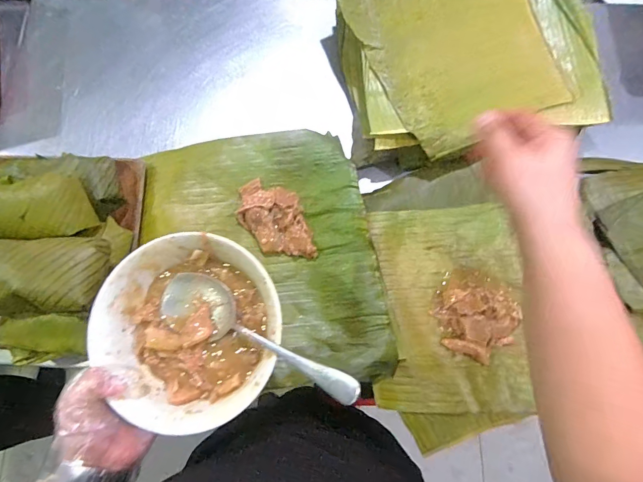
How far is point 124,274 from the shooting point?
0.333 meters

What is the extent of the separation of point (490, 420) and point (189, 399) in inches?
13.55

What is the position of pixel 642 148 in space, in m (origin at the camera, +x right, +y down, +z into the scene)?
(0.463, -0.134, 0.562)

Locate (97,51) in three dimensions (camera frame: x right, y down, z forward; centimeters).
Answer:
(-35.8, -30.1, 55.9)

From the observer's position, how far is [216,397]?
13.12 inches

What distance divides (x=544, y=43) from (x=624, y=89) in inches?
7.13

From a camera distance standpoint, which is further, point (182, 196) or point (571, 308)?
point (182, 196)

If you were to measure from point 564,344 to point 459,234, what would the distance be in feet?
0.779

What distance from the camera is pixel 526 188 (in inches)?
11.66

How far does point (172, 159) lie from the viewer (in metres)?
0.495

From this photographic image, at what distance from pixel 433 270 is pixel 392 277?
2.19 inches

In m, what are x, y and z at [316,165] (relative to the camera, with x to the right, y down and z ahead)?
(-0.009, -0.105, 0.508)

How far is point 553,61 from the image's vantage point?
0.518 metres

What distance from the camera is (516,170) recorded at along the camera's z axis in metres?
0.300

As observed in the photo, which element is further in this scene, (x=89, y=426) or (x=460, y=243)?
(x=460, y=243)

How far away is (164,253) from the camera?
346 millimetres

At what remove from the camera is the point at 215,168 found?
0.499m

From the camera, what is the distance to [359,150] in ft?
1.716

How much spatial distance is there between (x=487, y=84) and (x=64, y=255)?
562 mm

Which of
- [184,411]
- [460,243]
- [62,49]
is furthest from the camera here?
[62,49]

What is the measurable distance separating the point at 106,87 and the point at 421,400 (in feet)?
2.074

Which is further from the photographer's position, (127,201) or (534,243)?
(127,201)

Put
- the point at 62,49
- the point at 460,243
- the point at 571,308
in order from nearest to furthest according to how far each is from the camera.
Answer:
the point at 571,308 < the point at 460,243 < the point at 62,49
